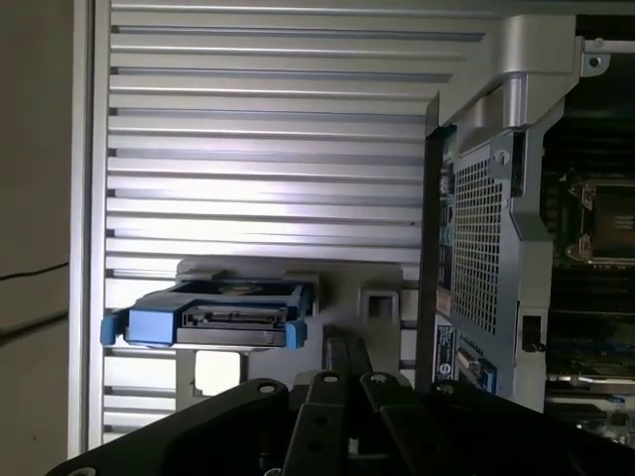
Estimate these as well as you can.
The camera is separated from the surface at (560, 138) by 34.7 cm.
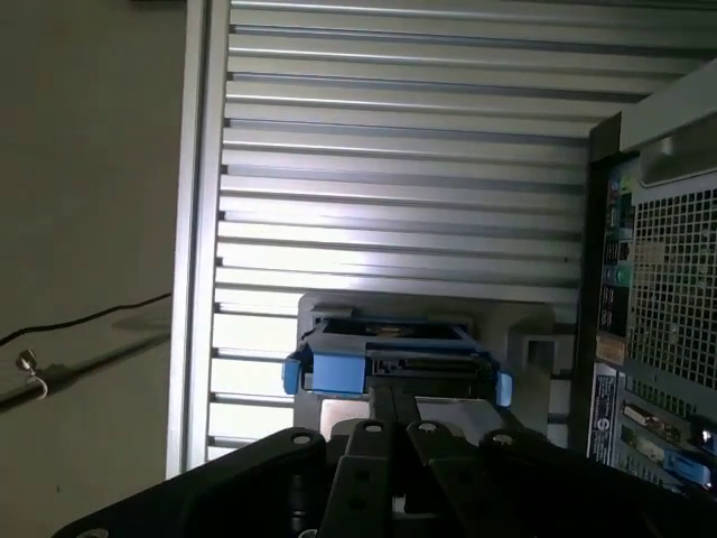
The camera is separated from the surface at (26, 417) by 124.0 cm.
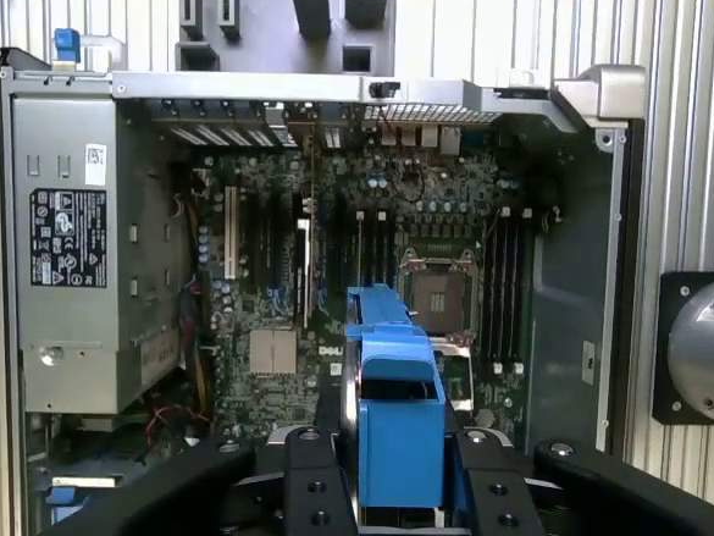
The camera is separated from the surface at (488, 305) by 46.7 cm.
